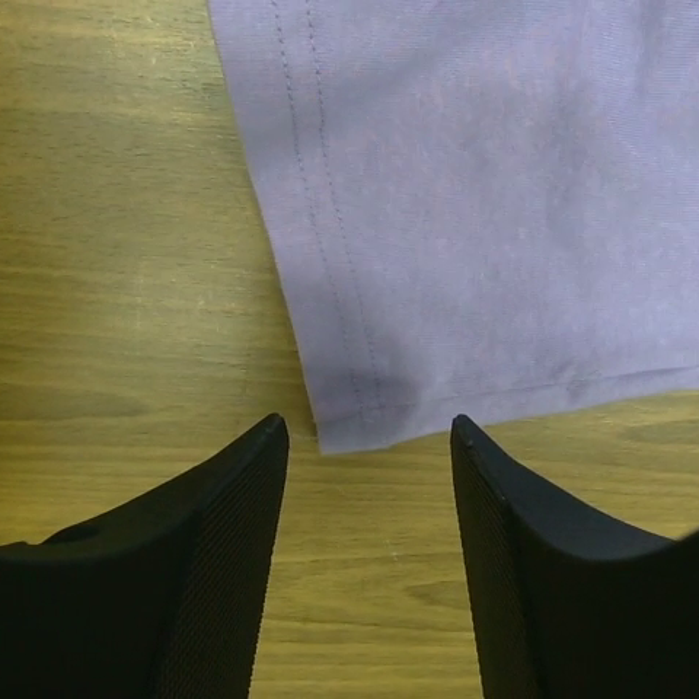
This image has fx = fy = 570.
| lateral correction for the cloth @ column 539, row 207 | right |
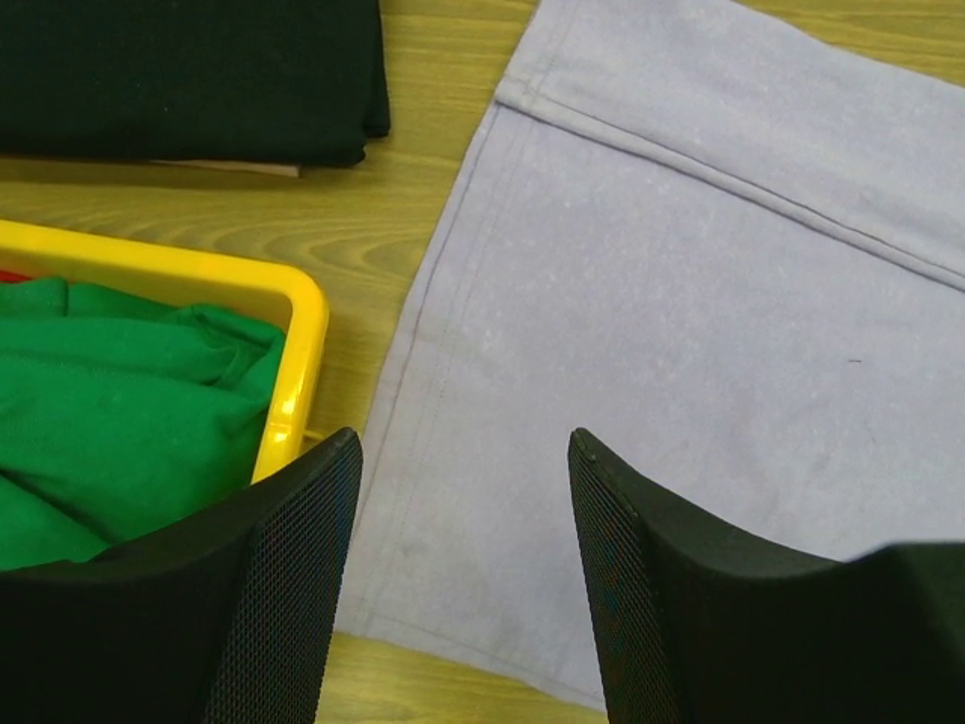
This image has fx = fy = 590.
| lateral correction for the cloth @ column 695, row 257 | right |
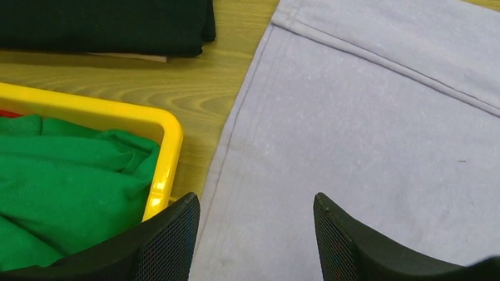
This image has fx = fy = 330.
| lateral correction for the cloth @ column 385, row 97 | right |
